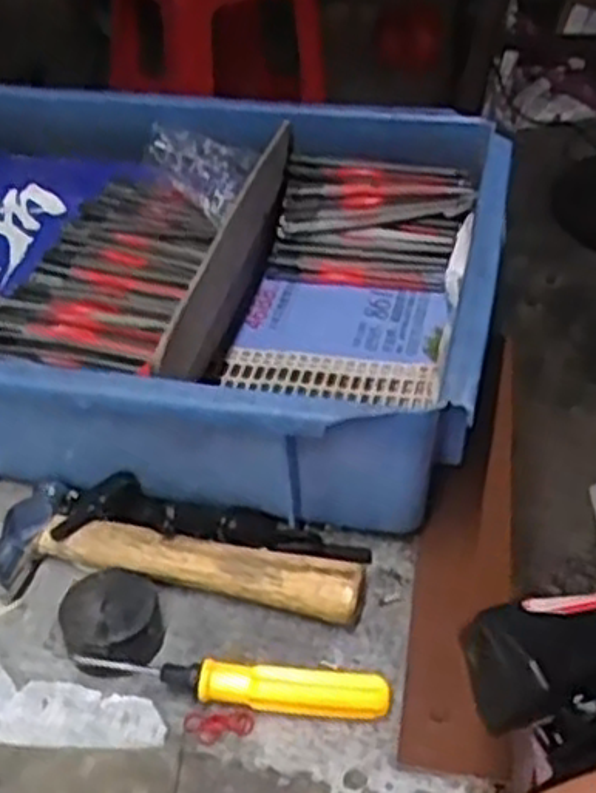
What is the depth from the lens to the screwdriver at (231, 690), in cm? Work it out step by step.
Edge pixels: (73, 660), (391, 686)
Real size parallel to the image plane: about 11.8 cm
Size in pixels = sqrt((391 - 73)^2 + (686 - 660)^2) = 319 px
Focal length: about 1010 px
Distance from the camera = focal length * real size / size in pixels = 1010 * 11.8 / 319 = 37.4 cm
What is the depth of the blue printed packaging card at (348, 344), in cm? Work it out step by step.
Edge pixels: (239, 329), (446, 352)
Real size parallel to the image plane: about 11.4 cm
Size in pixels = sqrt((446 - 239)^2 + (352 - 329)^2) = 208 px
Distance from the camera = focal length * real size / size in pixels = 1010 * 11.4 / 208 = 55.4 cm
